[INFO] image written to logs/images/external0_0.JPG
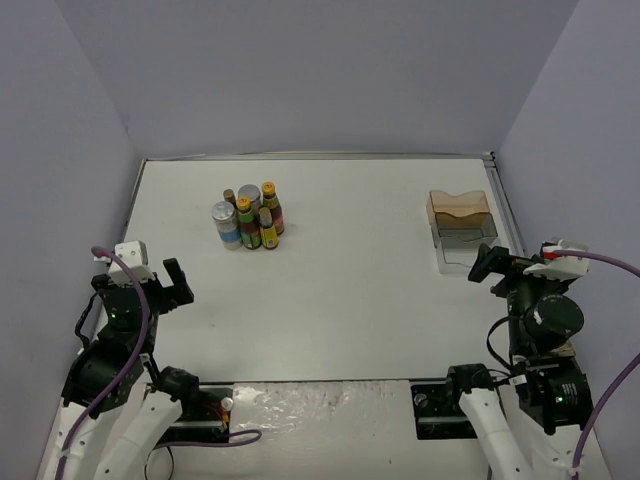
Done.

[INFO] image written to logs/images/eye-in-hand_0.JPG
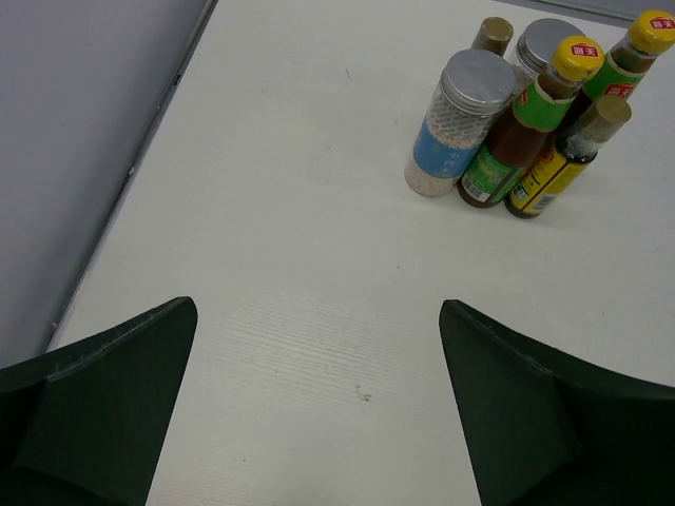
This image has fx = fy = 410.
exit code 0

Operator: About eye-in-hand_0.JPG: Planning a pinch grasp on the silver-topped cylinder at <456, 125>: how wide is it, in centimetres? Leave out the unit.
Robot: 5.3
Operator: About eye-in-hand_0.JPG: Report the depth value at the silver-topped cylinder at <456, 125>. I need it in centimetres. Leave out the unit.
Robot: 33.5
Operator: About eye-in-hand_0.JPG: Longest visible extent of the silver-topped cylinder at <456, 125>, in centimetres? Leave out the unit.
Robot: 15.0
